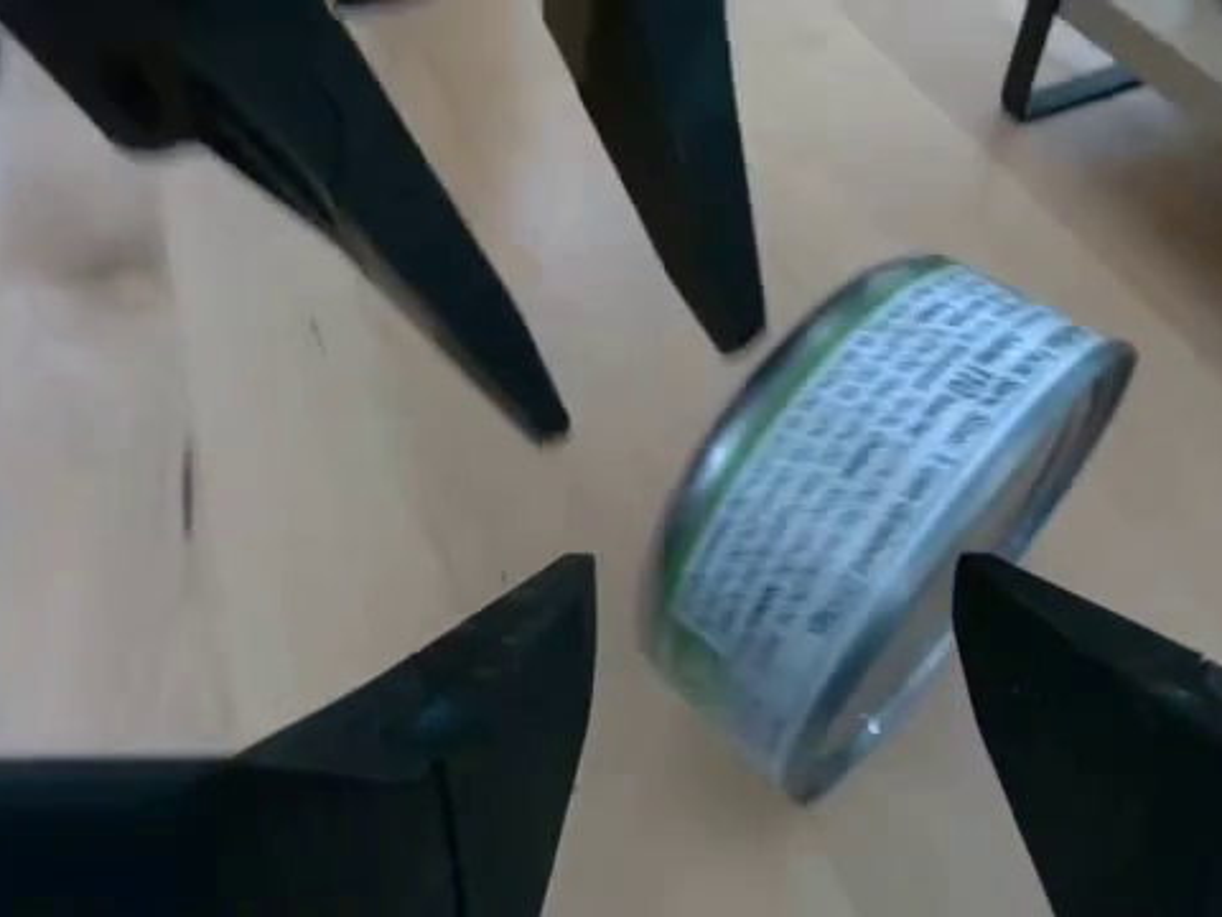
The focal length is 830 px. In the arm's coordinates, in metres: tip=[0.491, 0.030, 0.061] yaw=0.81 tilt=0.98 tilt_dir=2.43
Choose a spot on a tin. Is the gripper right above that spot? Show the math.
Tin: at (772, 597)
Spot straight below the gripper: (790, 618)
Gap right in the image ≈ -0.002 m
Gap up in the image ≈ 0.004 m
Image right, in the arm's axes = (cos(yaw), sin(yaw)) = (cos(0.81), sin(0.81)) = (0.689, 0.724)
Image up, in the arm's axes = (-sin(yaw), cos(yaw)) = (-0.724, 0.689)
Move = gap right · image right + gap up · image up = -0.002 · (0.689, 0.724) + 0.004 · (-0.724, 0.689) = (-0.004, 0.001) m
Target = tip + move = (0.491, 0.030) + (-0.004, 0.001) = (0.487, 0.031) m
Distance to move = √((-0.004)² + 0.001²) = 0.004 m
Lined up (within 0.02 m)? 0.004 < 0.02, so yes
